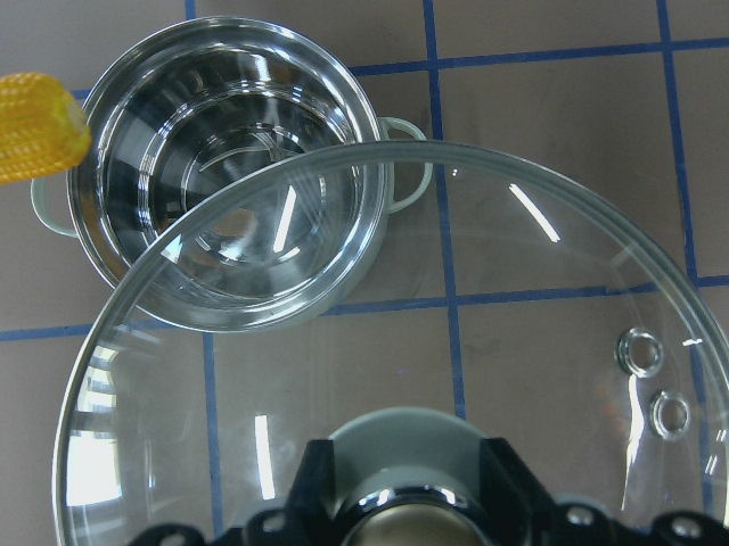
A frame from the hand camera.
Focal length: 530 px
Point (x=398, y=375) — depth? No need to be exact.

499 mm

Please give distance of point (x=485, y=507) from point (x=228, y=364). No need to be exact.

381 mm

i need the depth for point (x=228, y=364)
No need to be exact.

490 mm

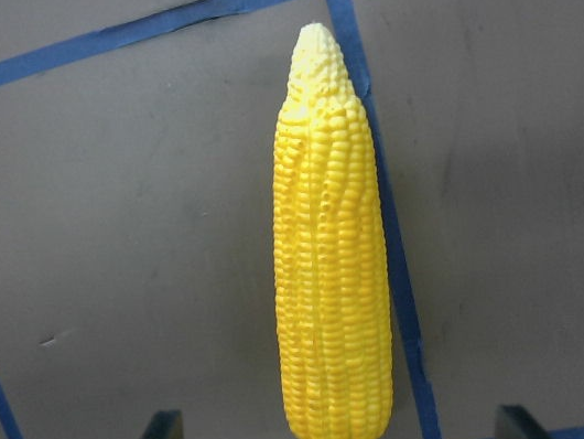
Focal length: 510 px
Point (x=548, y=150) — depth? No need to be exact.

226 mm

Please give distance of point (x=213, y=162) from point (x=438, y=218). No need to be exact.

110 mm

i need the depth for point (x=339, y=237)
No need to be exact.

204 mm

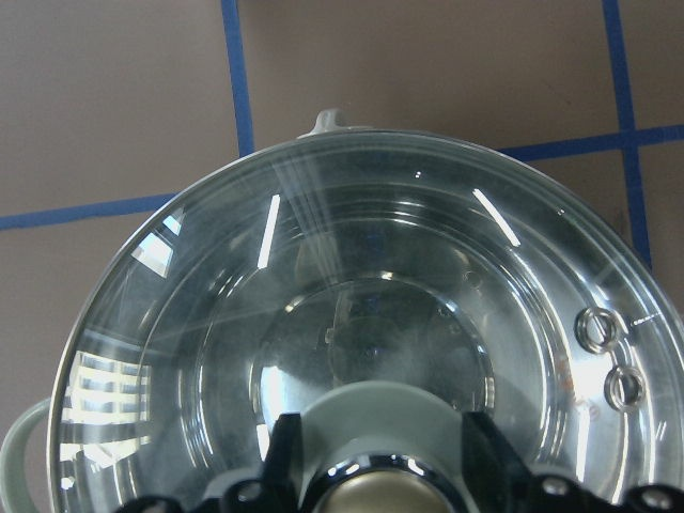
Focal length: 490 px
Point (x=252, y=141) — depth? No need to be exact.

317 mm

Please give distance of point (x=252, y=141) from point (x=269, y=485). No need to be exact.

246 mm

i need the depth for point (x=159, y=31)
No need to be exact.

320 mm

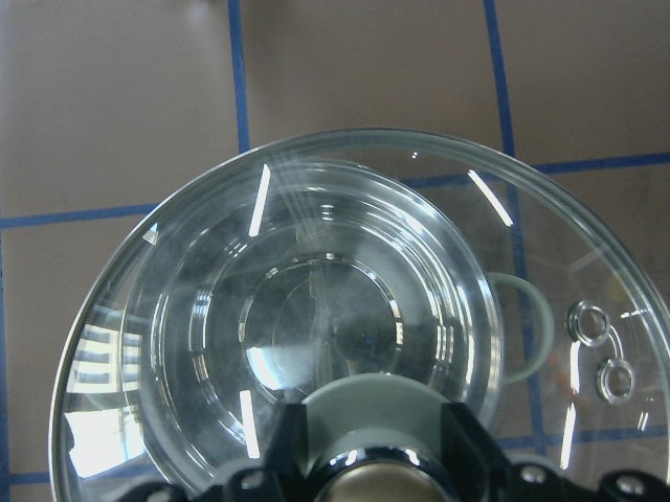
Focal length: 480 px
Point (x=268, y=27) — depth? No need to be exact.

453 mm

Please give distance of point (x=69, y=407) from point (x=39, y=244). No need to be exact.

311 mm

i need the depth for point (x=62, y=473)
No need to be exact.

192 mm

